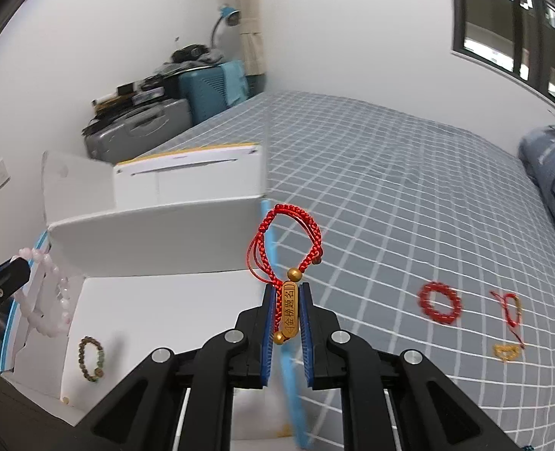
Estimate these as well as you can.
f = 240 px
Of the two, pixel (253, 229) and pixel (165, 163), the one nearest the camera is pixel (253, 229).
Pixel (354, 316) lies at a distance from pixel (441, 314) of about 0.13 m.
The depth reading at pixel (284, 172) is 0.56 m.
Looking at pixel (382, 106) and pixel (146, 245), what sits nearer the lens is pixel (146, 245).
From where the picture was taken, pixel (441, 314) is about 0.24 m away.
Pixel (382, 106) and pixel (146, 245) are 1.12 m apart.
